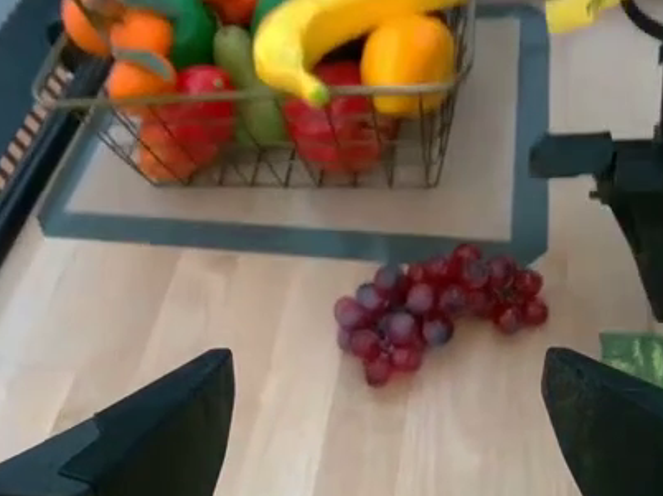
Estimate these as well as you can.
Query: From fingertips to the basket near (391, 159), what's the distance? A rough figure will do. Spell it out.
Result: thirty-three centimetres
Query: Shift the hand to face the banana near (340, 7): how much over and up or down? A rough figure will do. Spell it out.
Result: one centimetre to the left; ten centimetres up
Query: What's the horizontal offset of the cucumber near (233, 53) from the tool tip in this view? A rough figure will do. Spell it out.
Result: nine centimetres to the left
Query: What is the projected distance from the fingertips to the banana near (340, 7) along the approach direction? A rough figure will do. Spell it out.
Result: twenty-six centimetres
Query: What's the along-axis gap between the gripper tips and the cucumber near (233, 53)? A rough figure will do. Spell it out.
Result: thirty-two centimetres
